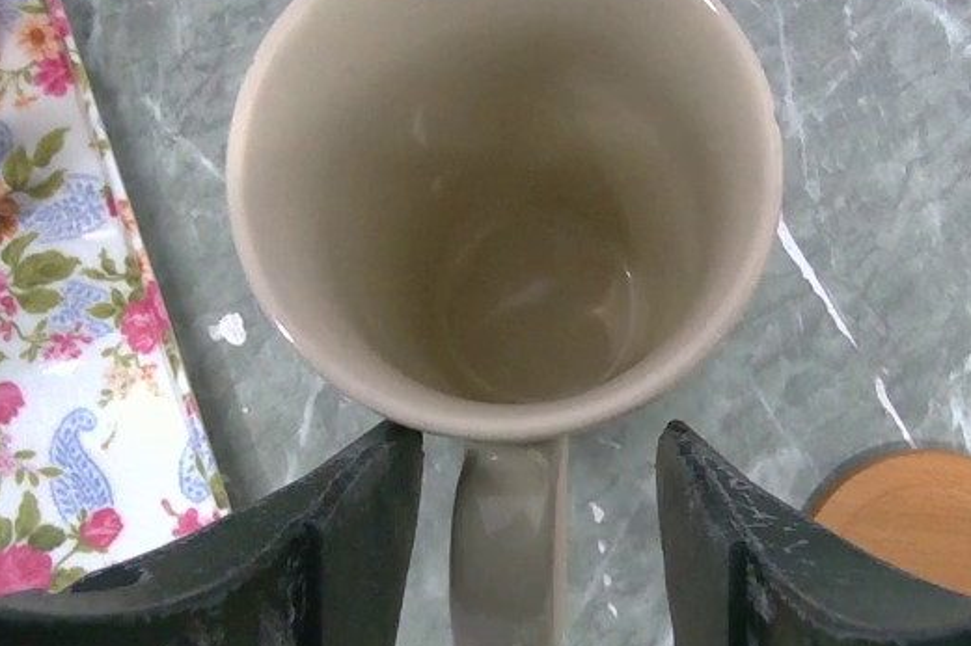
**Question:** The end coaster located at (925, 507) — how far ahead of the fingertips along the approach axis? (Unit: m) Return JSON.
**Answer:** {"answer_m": 0.037}

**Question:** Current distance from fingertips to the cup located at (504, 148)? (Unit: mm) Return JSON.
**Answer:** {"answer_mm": 64}

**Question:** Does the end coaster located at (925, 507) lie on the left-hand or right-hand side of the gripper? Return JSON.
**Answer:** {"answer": "right"}

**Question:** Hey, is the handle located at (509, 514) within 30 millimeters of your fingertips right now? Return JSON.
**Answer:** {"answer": true}

